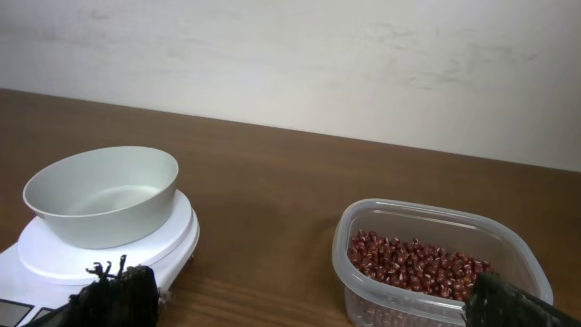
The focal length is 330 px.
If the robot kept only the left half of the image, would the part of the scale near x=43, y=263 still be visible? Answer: Yes
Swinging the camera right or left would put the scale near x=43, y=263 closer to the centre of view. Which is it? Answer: Left
